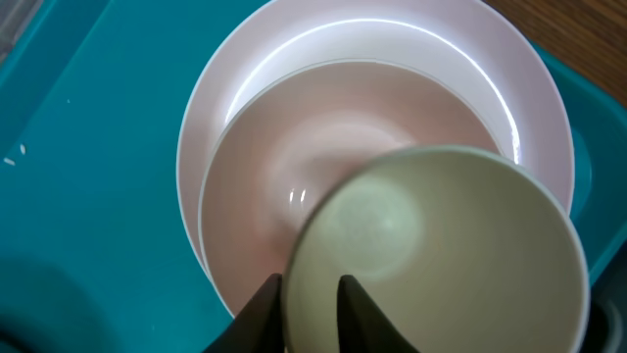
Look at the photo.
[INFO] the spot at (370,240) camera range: 0.139 meters
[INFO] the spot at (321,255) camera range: 0.137 meters
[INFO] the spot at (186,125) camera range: 0.149 meters
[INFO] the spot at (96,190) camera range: 0.172 meters
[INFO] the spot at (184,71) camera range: 0.171 meters
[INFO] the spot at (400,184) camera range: 0.131 meters
